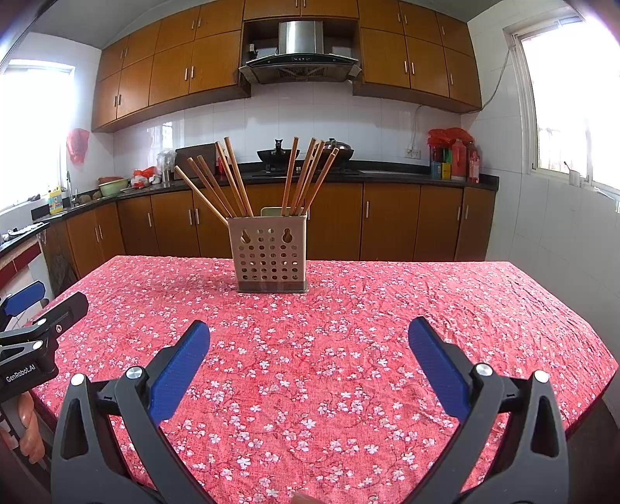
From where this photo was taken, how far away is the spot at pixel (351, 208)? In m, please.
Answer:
1.50 m
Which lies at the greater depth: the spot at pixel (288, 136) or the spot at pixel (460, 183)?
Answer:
the spot at pixel (288, 136)
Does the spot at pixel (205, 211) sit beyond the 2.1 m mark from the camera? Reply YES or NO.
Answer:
NO
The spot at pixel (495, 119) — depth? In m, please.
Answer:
1.26 m
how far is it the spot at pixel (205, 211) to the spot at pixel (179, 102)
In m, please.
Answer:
1.02 m
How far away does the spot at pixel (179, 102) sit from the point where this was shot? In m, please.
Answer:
1.46 m
